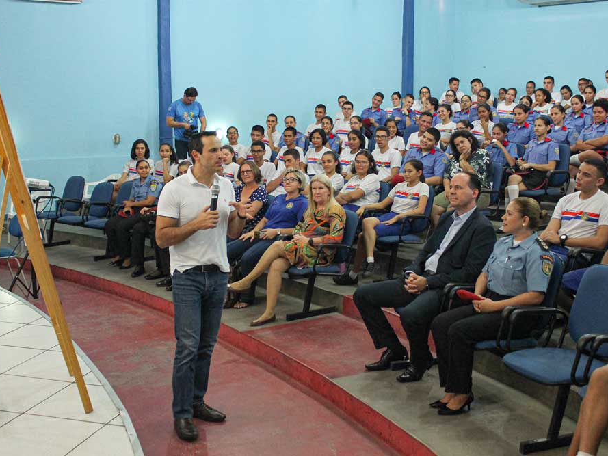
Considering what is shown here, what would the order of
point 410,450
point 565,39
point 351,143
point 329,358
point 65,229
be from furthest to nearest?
point 565,39 > point 65,229 > point 351,143 > point 329,358 > point 410,450

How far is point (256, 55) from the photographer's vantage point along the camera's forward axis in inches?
416

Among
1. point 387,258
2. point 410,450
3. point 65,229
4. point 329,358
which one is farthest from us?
point 65,229

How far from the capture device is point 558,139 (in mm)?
7167

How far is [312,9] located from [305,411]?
28.6 ft

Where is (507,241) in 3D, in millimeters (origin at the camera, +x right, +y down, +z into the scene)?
(1044, 70, 3448)

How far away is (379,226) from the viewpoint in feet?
17.4

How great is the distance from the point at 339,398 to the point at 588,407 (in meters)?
1.45

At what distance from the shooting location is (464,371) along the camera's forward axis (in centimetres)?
318

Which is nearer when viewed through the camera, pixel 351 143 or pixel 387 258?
pixel 387 258

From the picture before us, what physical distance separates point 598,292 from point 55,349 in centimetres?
289

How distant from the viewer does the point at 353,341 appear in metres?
4.42

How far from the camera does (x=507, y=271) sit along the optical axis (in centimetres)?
333

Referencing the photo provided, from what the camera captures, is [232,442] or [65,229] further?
[65,229]

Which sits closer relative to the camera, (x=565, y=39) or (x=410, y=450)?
(x=410, y=450)

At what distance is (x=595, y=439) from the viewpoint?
95.3 inches

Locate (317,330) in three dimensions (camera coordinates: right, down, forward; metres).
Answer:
(0.09, 0.71, 4.66)

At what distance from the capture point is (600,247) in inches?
156

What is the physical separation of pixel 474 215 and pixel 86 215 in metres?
5.03

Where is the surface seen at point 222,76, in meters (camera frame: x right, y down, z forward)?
(-1.25, -2.32, 10.27)

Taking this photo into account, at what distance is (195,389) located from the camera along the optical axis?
132 inches

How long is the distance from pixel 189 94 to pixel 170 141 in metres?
0.92

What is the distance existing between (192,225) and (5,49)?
6.85 meters
